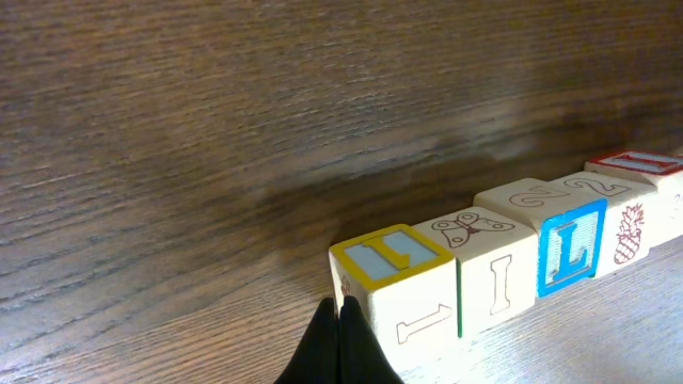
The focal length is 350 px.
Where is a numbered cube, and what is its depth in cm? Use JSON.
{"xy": [560, 211], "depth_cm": 11.2}
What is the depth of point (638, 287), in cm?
20.0
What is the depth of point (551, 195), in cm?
12.3
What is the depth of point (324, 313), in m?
0.081
